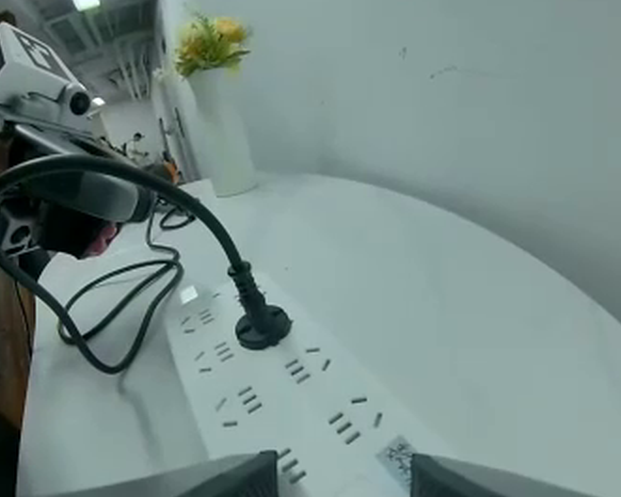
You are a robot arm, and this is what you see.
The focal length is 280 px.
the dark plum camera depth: no dark plum in this image
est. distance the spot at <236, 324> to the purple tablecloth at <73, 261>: can't see any purple tablecloth
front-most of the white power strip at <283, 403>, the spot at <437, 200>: the white power strip at <283, 403>
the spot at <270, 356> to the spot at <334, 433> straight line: 6.2cm
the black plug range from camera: 16.3cm
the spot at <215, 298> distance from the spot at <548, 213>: 35.8cm
